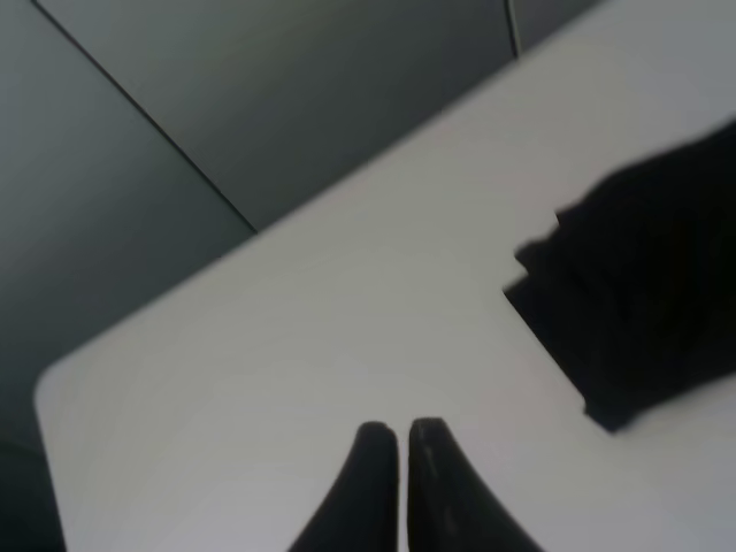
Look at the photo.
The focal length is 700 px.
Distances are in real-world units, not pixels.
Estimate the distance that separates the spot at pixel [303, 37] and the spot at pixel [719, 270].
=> 44.6 centimeters
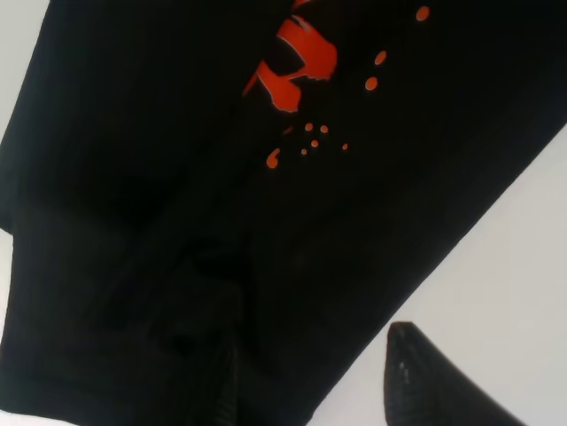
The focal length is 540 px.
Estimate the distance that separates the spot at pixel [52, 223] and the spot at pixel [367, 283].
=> 12.7 centimeters
